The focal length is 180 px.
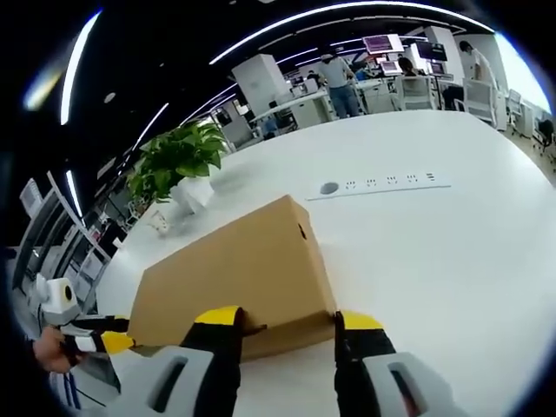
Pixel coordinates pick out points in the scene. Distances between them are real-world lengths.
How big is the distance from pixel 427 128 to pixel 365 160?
0.317 meters

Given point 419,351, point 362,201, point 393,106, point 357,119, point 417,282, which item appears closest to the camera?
point 419,351

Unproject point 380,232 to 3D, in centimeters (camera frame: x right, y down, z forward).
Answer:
(13.4, 1.1, 23.7)

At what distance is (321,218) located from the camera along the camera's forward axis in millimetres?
310

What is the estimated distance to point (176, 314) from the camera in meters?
0.136

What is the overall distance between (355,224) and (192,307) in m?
0.243

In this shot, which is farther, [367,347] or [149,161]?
[149,161]

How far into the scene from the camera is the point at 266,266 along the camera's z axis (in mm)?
138

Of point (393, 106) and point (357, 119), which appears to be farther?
point (393, 106)

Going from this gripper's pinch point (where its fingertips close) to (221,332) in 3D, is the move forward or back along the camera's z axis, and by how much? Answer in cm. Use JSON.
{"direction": "back", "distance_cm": 5.1}

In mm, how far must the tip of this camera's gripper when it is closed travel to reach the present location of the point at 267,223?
82

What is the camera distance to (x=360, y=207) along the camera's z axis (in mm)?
289

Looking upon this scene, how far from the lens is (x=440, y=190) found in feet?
0.761

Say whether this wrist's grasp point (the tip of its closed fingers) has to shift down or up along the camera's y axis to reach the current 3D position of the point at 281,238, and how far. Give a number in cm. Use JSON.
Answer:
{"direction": "up", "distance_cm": 4.4}

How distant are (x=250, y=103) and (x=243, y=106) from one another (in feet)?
1.890

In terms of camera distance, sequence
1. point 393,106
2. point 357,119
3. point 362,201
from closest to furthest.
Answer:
1. point 362,201
2. point 357,119
3. point 393,106

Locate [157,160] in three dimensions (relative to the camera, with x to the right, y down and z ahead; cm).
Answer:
(-37.5, -18.8, 41.0)

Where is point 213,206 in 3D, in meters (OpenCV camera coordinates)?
(-0.237, -0.060, 0.556)

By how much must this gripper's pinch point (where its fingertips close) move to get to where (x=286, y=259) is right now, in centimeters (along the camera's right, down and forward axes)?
(-1.2, -2.9, 0.9)

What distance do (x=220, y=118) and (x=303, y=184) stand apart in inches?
242.03

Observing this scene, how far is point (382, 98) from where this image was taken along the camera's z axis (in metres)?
2.014

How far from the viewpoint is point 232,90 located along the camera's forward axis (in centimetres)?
438.0

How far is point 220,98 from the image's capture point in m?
4.582

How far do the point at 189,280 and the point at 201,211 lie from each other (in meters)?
0.456

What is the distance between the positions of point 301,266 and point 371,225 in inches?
6.86

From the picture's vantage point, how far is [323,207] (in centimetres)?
32.8

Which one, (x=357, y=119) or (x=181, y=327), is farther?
(x=357, y=119)
